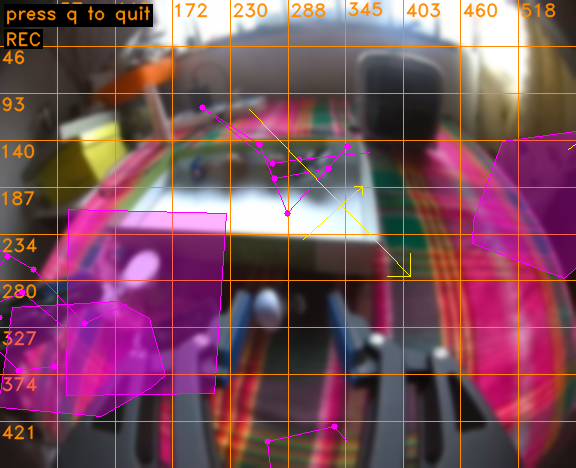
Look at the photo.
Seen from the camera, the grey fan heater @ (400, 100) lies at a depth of 8.1 inches.
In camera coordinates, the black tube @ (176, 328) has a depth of 4.5 inches.
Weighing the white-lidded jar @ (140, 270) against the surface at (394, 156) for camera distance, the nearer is the white-lidded jar @ (140, 270).
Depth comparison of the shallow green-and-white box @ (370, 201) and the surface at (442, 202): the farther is the surface at (442, 202).
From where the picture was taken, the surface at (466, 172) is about 8.5 inches away.
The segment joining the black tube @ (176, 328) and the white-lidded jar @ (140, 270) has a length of 2.1 inches.
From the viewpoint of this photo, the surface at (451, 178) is 8.2 inches away.
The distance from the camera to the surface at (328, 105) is 16.3 inches.
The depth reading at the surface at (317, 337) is 4.9 inches.
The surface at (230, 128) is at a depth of 14.5 inches.
